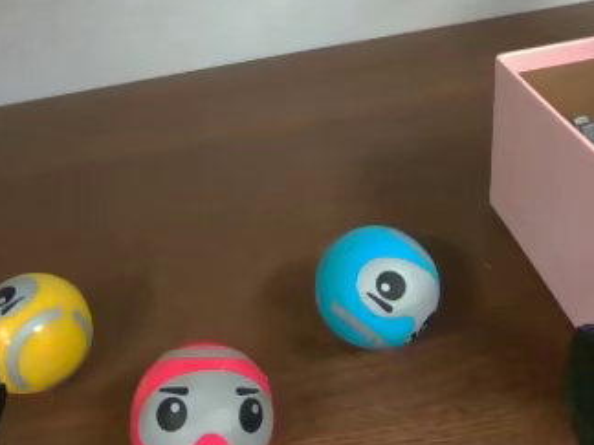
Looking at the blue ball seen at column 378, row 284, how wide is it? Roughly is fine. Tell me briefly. Something like 5 centimeters.
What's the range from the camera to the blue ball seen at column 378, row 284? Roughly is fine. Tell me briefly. 26 centimeters or so.
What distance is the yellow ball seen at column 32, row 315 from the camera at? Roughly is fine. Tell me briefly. The yellow ball seen at column 32, row 315 sits about 28 centimeters away.
